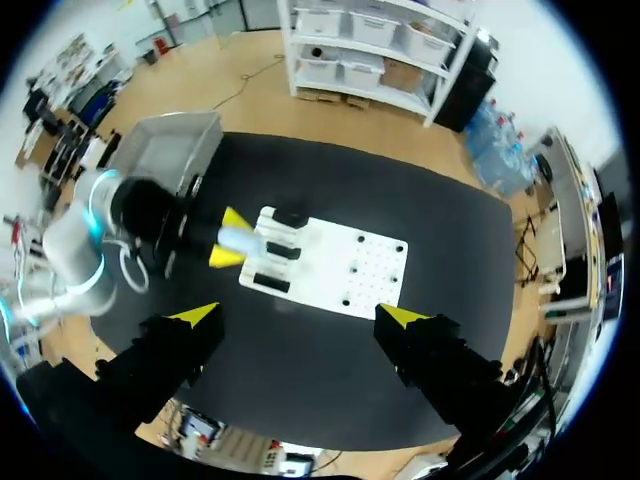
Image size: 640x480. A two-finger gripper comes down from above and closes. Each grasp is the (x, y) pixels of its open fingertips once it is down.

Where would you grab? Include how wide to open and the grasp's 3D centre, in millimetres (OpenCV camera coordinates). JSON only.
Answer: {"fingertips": [[287, 233], [295, 212]], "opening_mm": 45, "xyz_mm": [-29, -20, 396]}

